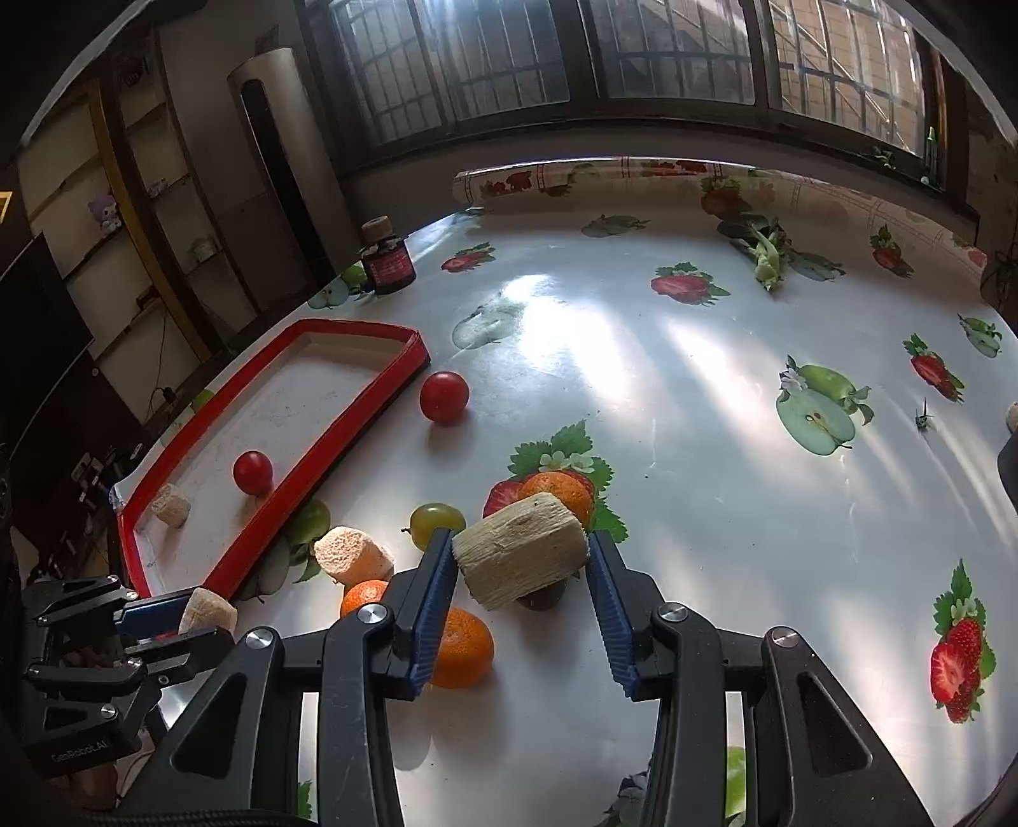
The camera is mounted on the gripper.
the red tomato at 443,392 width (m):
0.031
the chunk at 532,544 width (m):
0.036
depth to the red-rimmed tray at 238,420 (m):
0.320
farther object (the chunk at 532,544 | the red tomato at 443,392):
red tomato
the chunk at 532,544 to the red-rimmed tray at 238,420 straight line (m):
0.359
